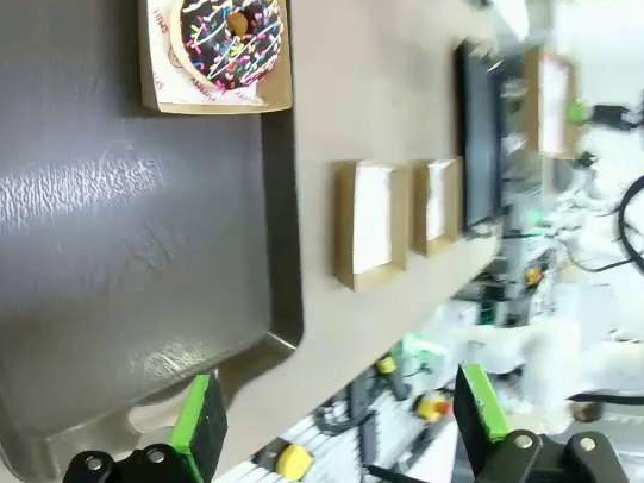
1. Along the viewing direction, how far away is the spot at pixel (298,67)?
roughly 398mm
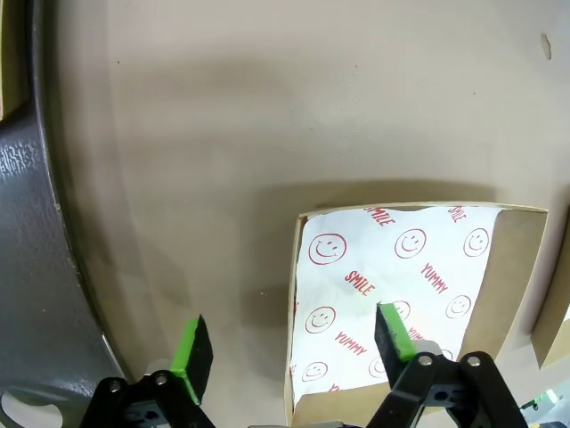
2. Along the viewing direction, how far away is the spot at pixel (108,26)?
roughly 109mm
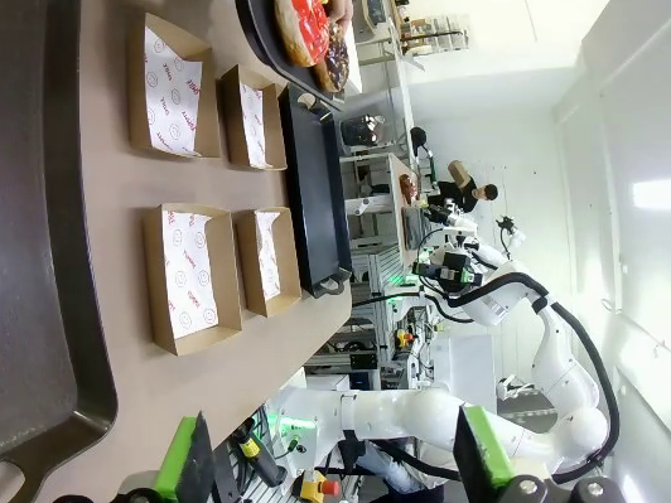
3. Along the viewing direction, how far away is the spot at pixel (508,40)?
roughly 3986mm
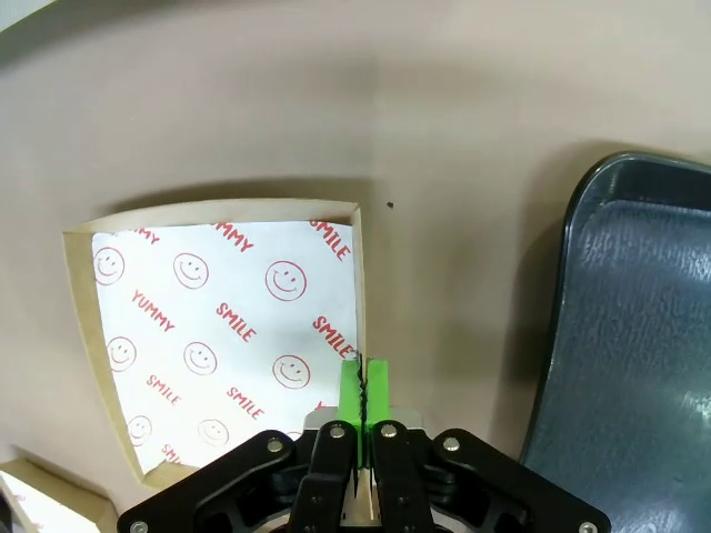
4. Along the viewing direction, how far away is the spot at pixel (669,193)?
roughly 131mm
